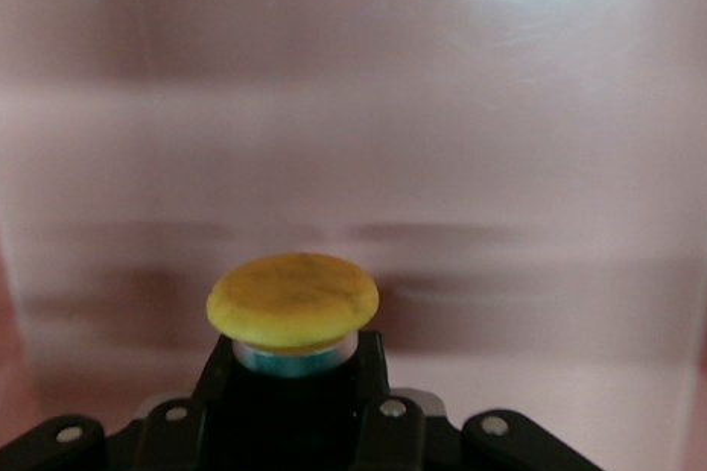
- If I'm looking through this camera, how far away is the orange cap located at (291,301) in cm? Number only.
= 12.9
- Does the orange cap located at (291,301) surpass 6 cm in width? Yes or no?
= no
